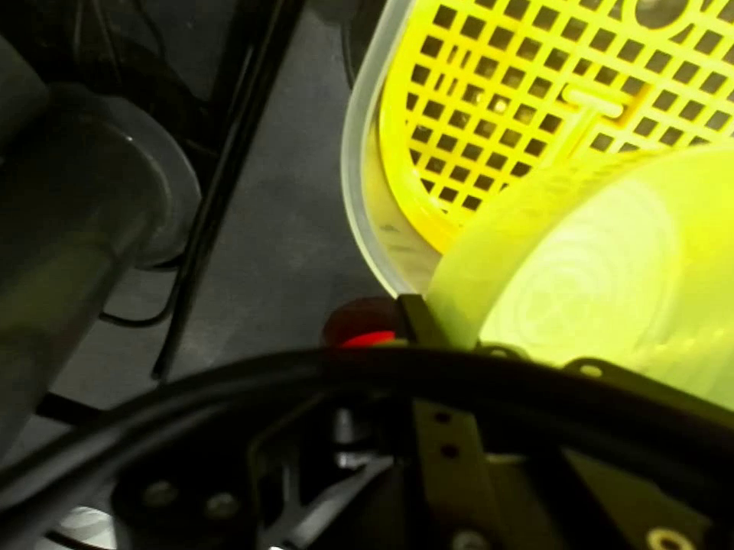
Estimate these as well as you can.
Q: Would you say the surface at (726, 36) or the surface at (501, 374) is farther from the camera?
A: The surface at (726, 36)
Q: For this image, is the camera closer to the surface at (683, 24) or not, when compared with the surface at (279, 271)? (Y/N)
A: Y
Q: Judge whether the surface at (118, 114) lies more than 430mm away from the camera. (Y/N)
A: N
Q: Range to the surface at (47, 340) (millimeters)?
A: 157mm
Q: 120mm: is the surface at (406, 263) farther than that from the camera? (Y/N)
A: Y
Q: how far the surface at (683, 24) from the surface at (118, 114)
[millimeters]
A: 196mm
